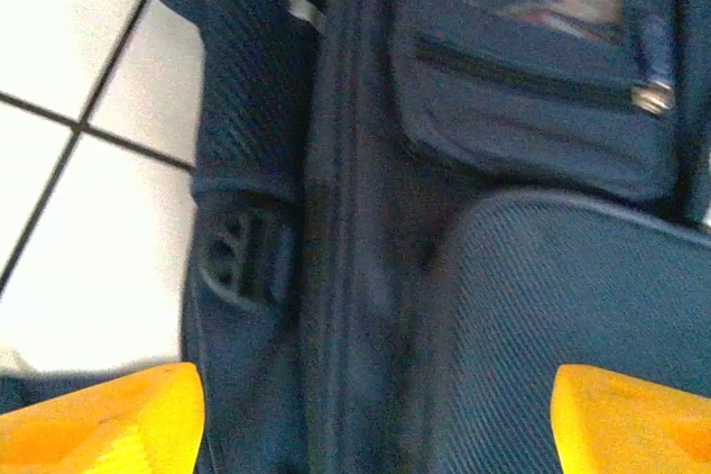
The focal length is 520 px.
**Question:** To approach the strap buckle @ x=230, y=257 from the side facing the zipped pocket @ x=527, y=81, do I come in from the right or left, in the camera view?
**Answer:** Right

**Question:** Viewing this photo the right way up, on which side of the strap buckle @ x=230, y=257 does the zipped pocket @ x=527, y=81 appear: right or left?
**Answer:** Right

